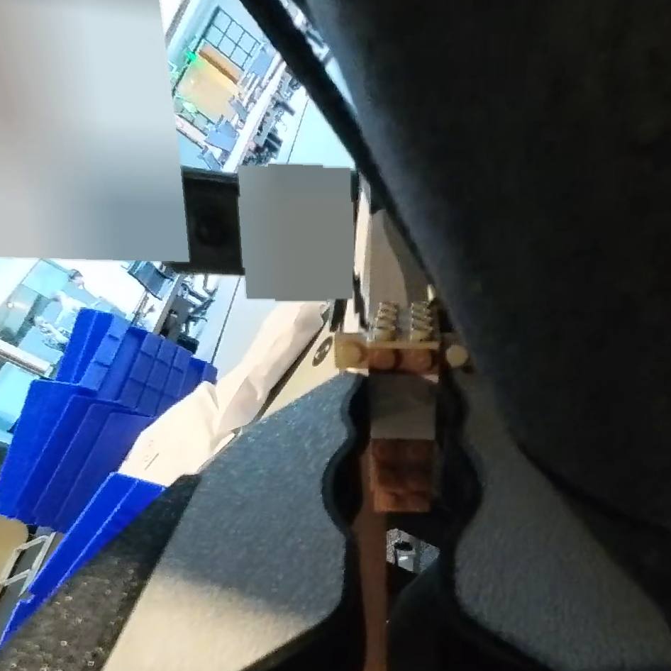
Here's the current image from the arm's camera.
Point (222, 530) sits 81 mm from the camera.
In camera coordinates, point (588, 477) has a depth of 75 mm.
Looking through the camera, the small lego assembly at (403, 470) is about 139 mm away.
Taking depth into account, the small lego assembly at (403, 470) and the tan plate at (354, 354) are 34 mm apart.
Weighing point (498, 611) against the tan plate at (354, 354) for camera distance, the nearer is point (498, 611).
